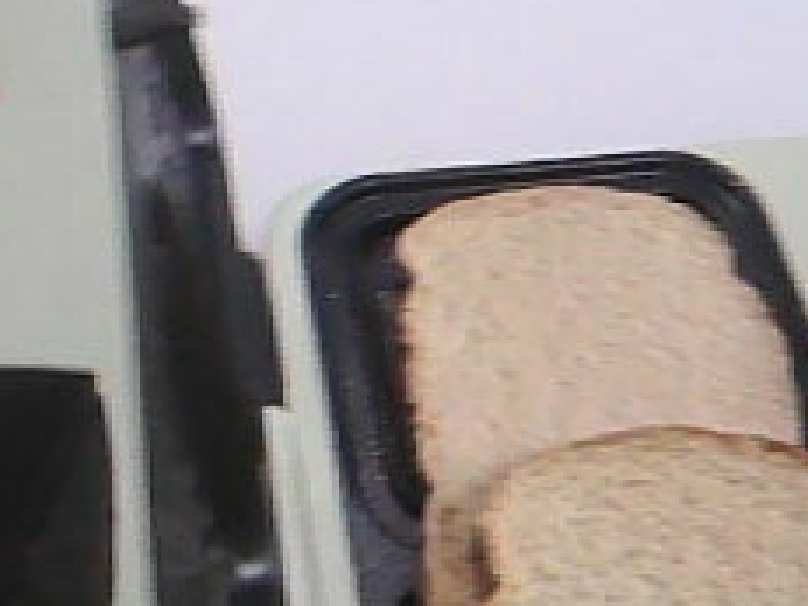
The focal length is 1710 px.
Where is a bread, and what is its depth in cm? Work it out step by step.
Location: (571, 310)
Edge pixels: (415, 416), (792, 383)
Size in pixels = √((792 - 415)² + (416 - 383)²) = 378 px
Real size ≈ 9.8 cm
Depth = focal length × real size / size in pixels = 1710 × 9.8 / 378 = 44.3 cm
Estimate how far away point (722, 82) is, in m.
0.62
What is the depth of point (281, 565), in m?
0.38
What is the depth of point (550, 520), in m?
0.39
